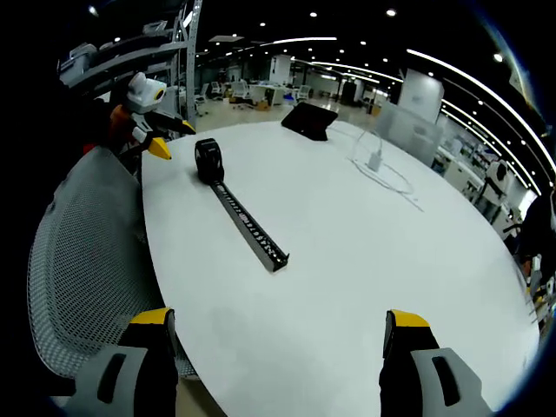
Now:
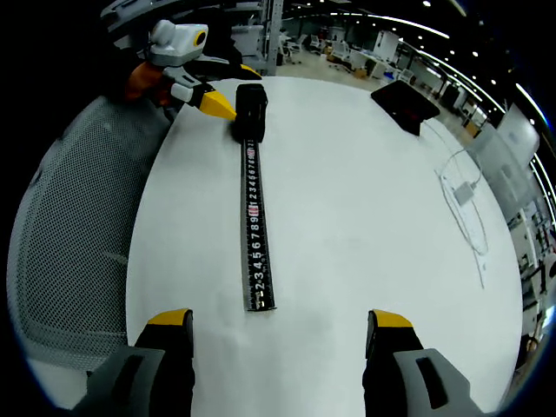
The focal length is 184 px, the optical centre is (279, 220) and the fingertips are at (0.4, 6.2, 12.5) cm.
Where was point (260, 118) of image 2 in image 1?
[219, 165]
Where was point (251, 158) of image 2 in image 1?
[223, 191]
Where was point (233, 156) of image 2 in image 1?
[207, 195]
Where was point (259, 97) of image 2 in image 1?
[215, 149]
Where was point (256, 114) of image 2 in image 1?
[214, 160]
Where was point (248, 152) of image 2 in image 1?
[219, 188]
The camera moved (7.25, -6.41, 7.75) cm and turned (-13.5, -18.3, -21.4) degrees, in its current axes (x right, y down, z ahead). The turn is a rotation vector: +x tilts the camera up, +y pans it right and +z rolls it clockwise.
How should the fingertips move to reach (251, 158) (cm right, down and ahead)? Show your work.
Same point in image 1: (223, 191)
Lens distortion: small
Corrected for the turn = (223, 191) rotated by (13.5, 18.3, 21.4) degrees = (304, 138)
Parallax in x = 304 − 251 = 53 px
Pixels from centre = 304 − 279 = 25 px
Depth = (focal length × move right − pixels from centre × move ahead) / parallax = (184 × 7.25 − 25 × 7.75) / 53 = (1334 − 193.75) / 53 = 1140.25 / 53 = 21.5 cm
Right of the camera ≈ -3.4 cm
Down from the camera ≈ -7.6 cm
Offset = (right, down, depth) − fingertips = (-3.4, -7.6, 21.5) − (0.4, 6.2, 12.5) = (-3.8, -13.8, 9.0) cm
Between the fingers? no
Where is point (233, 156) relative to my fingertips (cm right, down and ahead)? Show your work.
Same point in image 1: (207, 195)
Lens distortion: small
Corrected for the turn = (207, 195) rotated by (13.5, 18.3, 21.4) degrees = (287, 138)
Parallax in x = 287 − 233 = 54 px
Pixels from centre = 287 − 279 = 8 px
Depth = (focal length × move right − pixels from centre × move ahead) / parallax = (184 × 7.25 − 8 × 7.75) / 54 = (1334 − 62) / 54 = 1272 / 54 = 23.6 cm
Right of the camera ≈ -6.3 cm
Down from the camera ≈ -8.7 cm
Offset = (right, down, depth) − fingertips = (-6.3, -8.7, 23.6) − (0.4, 6.2, 12.5) = (-6.7, -14.9, 11.1) cm
Between the fingers? no
